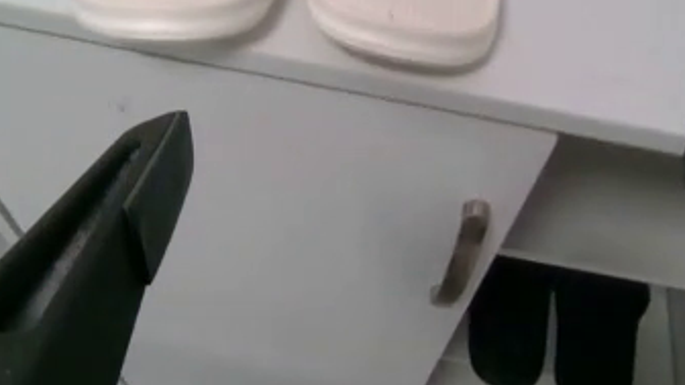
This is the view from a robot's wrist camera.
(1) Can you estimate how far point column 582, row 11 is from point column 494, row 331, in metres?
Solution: approx. 0.45 m
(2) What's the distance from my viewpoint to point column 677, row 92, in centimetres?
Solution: approx. 26 cm
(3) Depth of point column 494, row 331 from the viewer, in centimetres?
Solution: approx. 68 cm
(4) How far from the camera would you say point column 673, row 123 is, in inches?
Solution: approx. 10 in
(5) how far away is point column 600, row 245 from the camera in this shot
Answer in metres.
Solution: approx. 0.47 m
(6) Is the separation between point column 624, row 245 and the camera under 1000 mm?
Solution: yes
